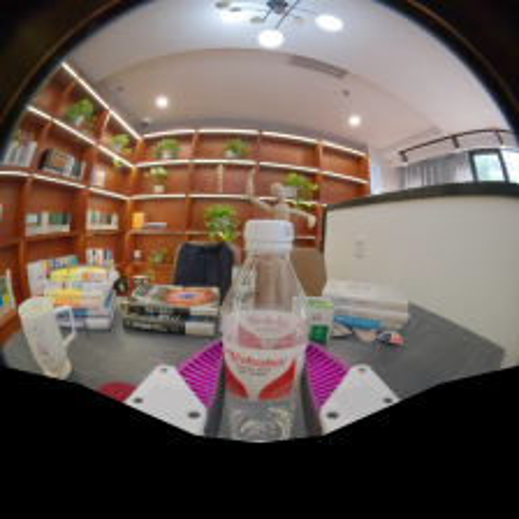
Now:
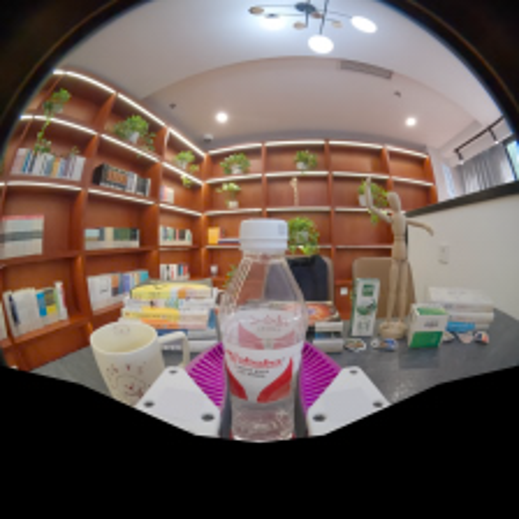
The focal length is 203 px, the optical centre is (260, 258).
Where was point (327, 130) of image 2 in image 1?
[264, 122]
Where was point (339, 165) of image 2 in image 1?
[268, 156]
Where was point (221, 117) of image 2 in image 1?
[161, 101]
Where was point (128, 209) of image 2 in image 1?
[63, 193]
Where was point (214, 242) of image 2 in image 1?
[138, 226]
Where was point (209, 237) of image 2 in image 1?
[134, 221]
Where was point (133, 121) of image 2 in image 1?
[81, 105]
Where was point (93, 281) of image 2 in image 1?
[32, 267]
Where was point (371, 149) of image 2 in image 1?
[306, 143]
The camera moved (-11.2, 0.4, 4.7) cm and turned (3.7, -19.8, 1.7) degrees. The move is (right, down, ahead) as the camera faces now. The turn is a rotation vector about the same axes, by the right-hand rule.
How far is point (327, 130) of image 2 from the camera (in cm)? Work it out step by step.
In image 1: (264, 122)
Lens distortion: too large to triangulate
Depth by eye ≈ 207.0 cm
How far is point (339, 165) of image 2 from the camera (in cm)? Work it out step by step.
In image 1: (268, 156)
Lens distortion: too large to triangulate
Depth by eye ≈ 222.2 cm
